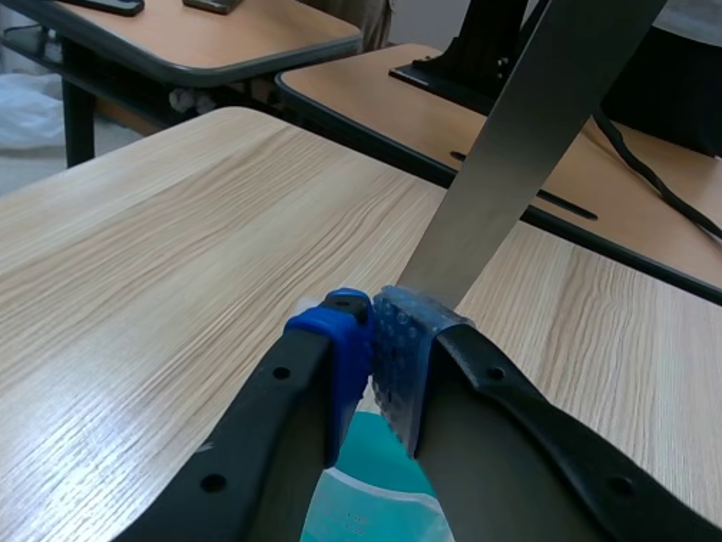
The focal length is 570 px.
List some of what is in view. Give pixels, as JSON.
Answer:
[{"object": "beaker", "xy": [371, 521]}, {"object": "sheet", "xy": [537, 92]}]

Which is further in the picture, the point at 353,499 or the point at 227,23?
the point at 227,23

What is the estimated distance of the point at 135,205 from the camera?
1.432 ft

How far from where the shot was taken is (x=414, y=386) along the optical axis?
10.4cm

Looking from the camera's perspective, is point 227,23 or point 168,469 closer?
point 168,469

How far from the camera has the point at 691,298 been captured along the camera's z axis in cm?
53.6

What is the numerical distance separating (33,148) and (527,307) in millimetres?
1929

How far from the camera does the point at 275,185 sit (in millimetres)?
516

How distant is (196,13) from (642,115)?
2.404 feet

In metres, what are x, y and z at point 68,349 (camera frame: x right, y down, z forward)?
(-0.168, 0.045, 0.310)

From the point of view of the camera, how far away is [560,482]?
67 mm

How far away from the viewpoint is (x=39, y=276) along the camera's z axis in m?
0.350

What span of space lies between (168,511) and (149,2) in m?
1.009

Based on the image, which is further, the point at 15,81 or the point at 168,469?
the point at 15,81

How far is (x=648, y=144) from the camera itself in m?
0.895

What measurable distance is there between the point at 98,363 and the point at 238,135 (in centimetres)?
33.3

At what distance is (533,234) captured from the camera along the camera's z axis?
1.840 ft

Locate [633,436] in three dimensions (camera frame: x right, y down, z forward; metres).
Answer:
(0.176, 0.107, 0.369)
